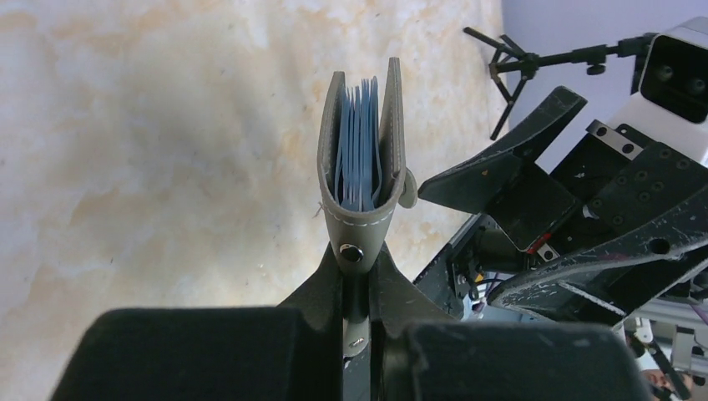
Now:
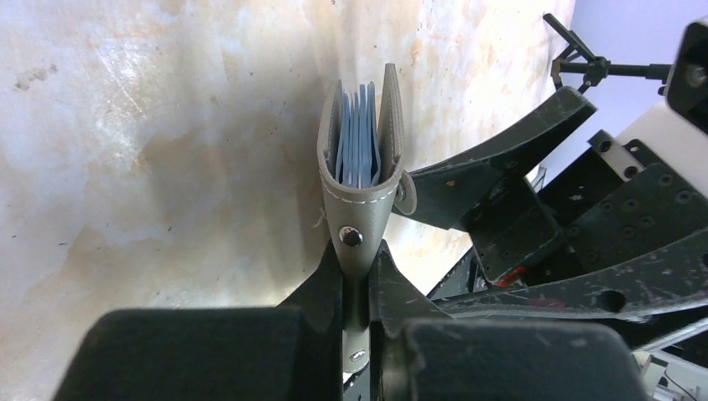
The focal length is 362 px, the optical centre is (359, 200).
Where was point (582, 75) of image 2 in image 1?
[518, 72]
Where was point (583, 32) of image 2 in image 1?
[517, 33]
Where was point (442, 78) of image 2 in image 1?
hidden
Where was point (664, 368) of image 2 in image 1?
[692, 337]
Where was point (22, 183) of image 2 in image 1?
out of view
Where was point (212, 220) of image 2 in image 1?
[148, 250]
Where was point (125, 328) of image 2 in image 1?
on the gripper
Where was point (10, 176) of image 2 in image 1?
out of view
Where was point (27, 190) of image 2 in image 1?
out of view
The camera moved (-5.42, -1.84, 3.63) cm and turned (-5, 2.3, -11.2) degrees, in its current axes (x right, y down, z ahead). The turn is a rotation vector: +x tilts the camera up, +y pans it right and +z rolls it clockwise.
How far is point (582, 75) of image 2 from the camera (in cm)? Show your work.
In image 1: (518, 72)
Lens distortion: small
With the camera's turn undone = (518, 72) rotated by (5, -2.3, 11.2) degrees = (531, 71)
Disparity in x = 531 - 582 = -51 px
Pixels from centre = 531 - 359 = 172 px
Depth = (focal length × move right - pixels from centre × move ahead) / disparity = (362 × (-5.42) - 172 × 3.63) / (-51) = (-1962.04 - 624.36) / (-51) = -2586.4 / (-51) = 50.7 cm
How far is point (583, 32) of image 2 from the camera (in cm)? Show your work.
In image 1: (517, 33)
Lens distortion: small
With the camera's turn undone = (517, 33) rotated by (5, -2.3, 11.2) degrees = (539, 31)
Disparity in x = 539 - 583 = -44 px
Pixels from centre = 539 - 359 = 180 px
Depth = (focal length × move right - pixels from centre × move ahead) / disparity = (362 × (-5.42) - 180 × 3.63) / (-44) = (-1962.04 - 653.4) / (-44) = -2615.44 / (-44) = 59.4 cm
